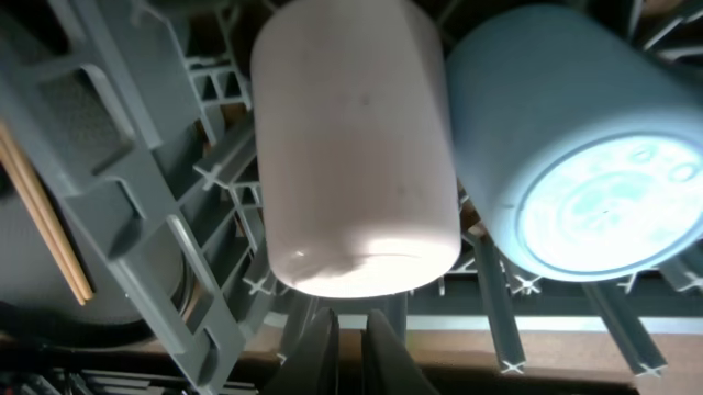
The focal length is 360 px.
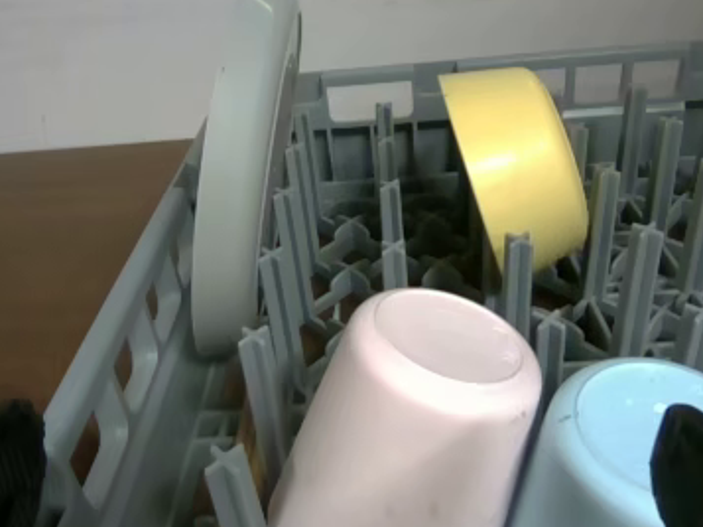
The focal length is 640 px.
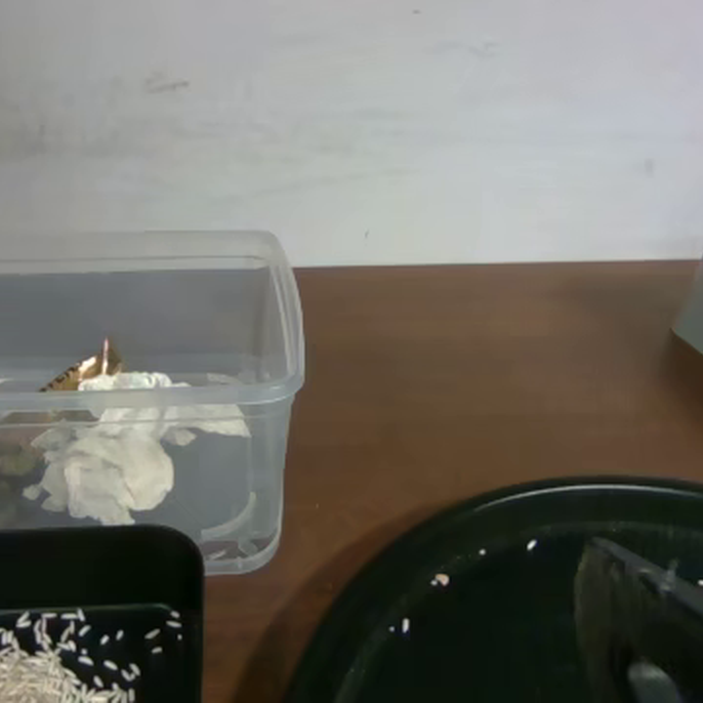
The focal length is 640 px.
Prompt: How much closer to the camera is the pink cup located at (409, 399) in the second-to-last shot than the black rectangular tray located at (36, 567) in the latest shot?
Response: 10.6 centimeters

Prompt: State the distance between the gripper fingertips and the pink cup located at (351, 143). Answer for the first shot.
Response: approx. 5.0 centimeters

